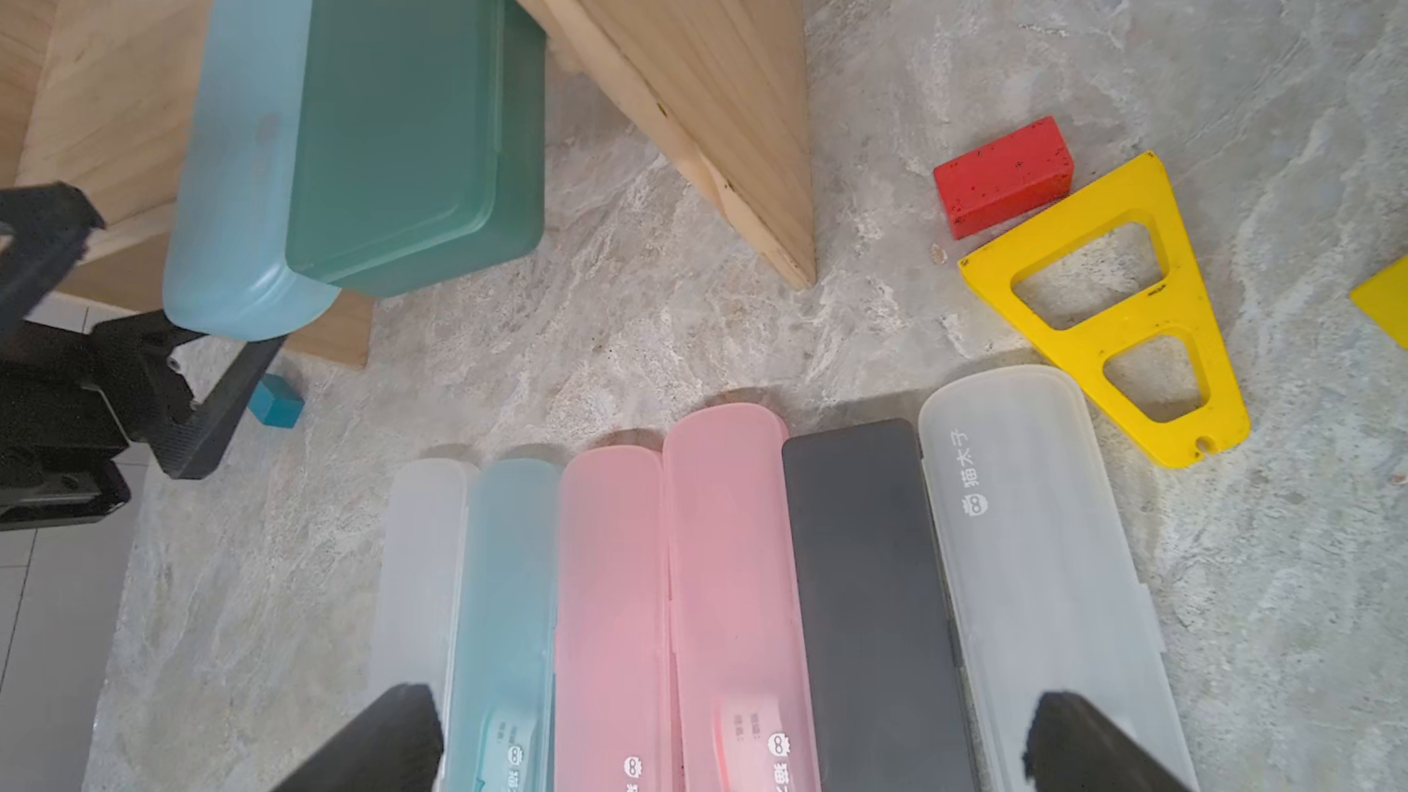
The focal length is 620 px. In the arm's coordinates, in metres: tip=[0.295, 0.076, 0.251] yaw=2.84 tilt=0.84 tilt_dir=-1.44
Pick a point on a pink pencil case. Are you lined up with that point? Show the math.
Pink pencil case: pixel (618, 754)
Spot straight below the gripper: (936, 610)
Offset right in the image ≈ -0.178 m
Offset up in the image ≈ -0.077 m
Image right, in the arm's axes = (cos(yaw), sin(yaw)) = (cos(2.84), sin(2.84)) = (-0.955, 0.297)
Image up, in the arm's axes = (-sin(yaw), cos(yaw)) = (-0.297, -0.955)
Move = offset right × image right + offset up × image up = -0.178 × (-0.955, 0.297) + (-0.077) × (-0.297, -0.955) = (0.193, 0.021) m
Goal = tip + move = (0.295, 0.076) + (0.193, 0.021) = (0.488, 0.097) m
Distance to move = √(0.193² + 0.021²) = 0.194 m
Lined up (within 0.02 m)? 0.194 ≥ 0.02, so no
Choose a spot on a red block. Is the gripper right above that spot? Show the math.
Red block: pixel (1013, 174)
Spot straight below the gripper: (936, 610)
Offset right in the image ≈ 0.054 m
Offset up in the image ≈ 0.191 m
Image right, in the arm's axes = (cos(yaw), sin(yaw)) = (cos(2.84), sin(2.84)) = (-0.955, 0.297)
Image up, in the arm's axes = (-sin(yaw), cos(yaw)) = (-0.297, -0.955)
Move = offset right × image right + offset up × image up = 0.054 × (-0.955, 0.297) + 0.191 × (-0.297, -0.955) = (-0.108, -0.166) m
Goal = tip + move = (0.295, 0.076) + (-0.108, -0.166) = (0.187, -0.090) m
Distance to move = √((-0.108)² + (-0.166)²) = 0.198 m
Lined up (within 0.02 m)? 0.198 ≥ 0.02, so no
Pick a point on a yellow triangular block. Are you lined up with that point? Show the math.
Yellow triangular block: pixel (1131, 197)
Spot straight below the gripper: (936, 610)
Offset right in the image ≈ 0.103 m
Offset up in the image ≈ 0.175 m
Image right, in the arm's axes = (cos(yaw), sin(yaw)) = (cos(2.84), sin(2.84)) = (-0.955, 0.297)
Image up, in the arm's axes = (-sin(yaw), cos(yaw)) = (-0.297, -0.955)
Move = offset right × image right + offset up × image up = 0.103 × (-0.955, 0.297) + 0.175 × (-0.297, -0.955) = (-0.150, -0.137) m
Goal = tip + move = (0.295, 0.076) + (-0.150, -0.137) = (0.145, -0.061) m
Distance to move = √((-0.150)² + (-0.137)²) = 0.203 m
Lined up (within 0.02 m)? 0.203 ≥ 0.02, so no
